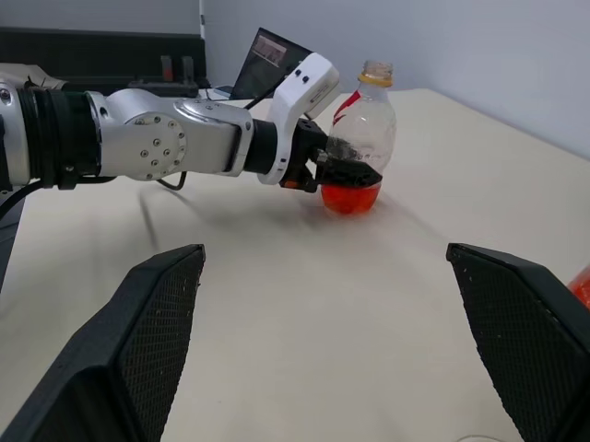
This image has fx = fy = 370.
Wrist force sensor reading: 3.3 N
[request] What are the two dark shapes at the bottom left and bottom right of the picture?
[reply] They look like the black fingers of the gripper that the camera is attached to.
[request] What distance separates the drink at (349, 196) from the camera, in mm?
[reply] 378 mm.
[request] How far into the scene is the spot at pixel (370, 193), counting from the camera, in mm?
[reply] 382 mm.
[request] Please report the distance between the lens and the spot at pixel (517, 285). In mm, please.
[reply] 74 mm.
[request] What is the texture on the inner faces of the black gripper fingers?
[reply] They have a fine, grid-like textured surface.
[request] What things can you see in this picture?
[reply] I can see a white and black robot arm, a clear plastic bottle with red liquid, a pale tabletop, two black gripper fingers, and some dark items in the background.
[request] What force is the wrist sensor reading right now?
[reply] 3.3 N
